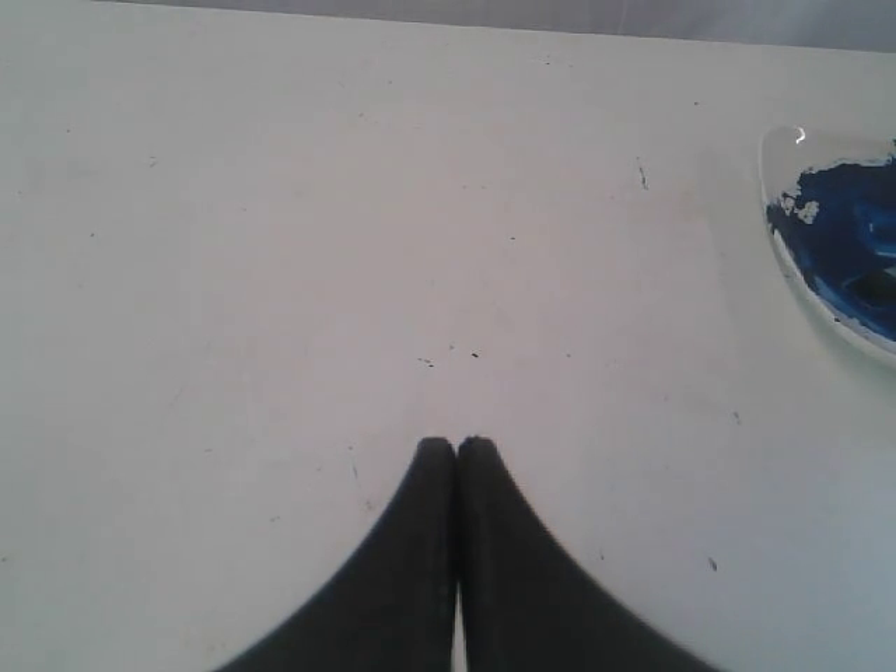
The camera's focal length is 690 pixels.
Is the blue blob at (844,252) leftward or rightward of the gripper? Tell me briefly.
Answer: Easy: right.
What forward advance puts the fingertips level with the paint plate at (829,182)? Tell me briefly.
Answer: Roughly 33.2 cm ahead of the tips.
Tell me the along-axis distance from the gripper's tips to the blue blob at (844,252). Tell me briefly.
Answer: 26.7 cm forward.
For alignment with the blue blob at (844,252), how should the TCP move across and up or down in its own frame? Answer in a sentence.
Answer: The sideways and vertical offset from the gripper's axis to the blue blob at (844,252) is 21.7 cm right and 3.5 cm down.
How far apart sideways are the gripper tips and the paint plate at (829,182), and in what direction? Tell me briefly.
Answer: Roughly 23.7 cm right for the paint plate at (829,182).
